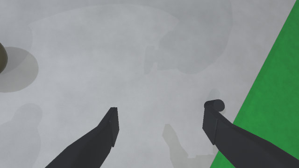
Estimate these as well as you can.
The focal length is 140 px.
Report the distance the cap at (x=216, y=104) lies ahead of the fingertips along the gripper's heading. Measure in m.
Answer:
0.084 metres
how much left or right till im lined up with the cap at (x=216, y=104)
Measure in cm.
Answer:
right by 9.0 centimetres
